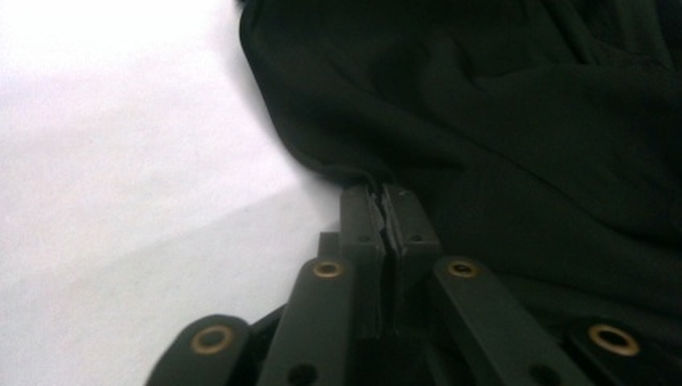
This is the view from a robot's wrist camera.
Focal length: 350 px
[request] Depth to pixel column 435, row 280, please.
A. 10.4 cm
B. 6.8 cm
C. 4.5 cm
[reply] B
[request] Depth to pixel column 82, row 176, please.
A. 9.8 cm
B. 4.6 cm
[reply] A
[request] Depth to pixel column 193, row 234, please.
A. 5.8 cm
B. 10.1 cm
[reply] B
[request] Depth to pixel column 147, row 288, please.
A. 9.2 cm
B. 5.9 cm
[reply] A
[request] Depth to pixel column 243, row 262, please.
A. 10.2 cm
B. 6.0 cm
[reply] A
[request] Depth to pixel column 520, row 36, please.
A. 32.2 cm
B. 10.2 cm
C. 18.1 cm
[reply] C
